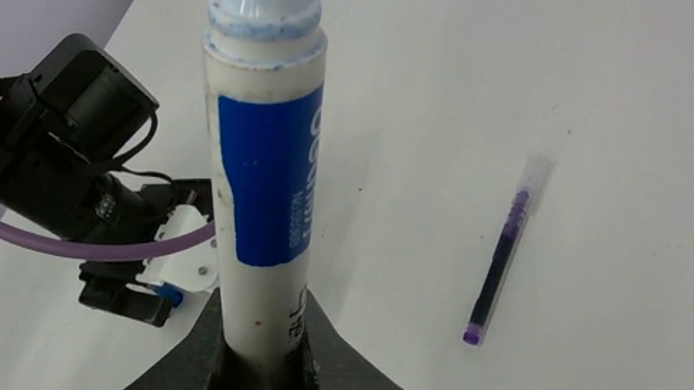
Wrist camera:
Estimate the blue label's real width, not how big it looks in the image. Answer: 12 mm
